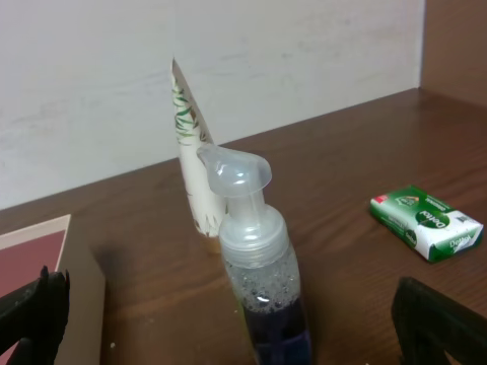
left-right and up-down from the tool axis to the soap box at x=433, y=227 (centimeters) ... right 18.6, down 9.2
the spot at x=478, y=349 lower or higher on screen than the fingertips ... lower
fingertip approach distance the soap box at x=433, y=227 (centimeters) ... 18.5
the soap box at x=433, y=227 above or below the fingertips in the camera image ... above
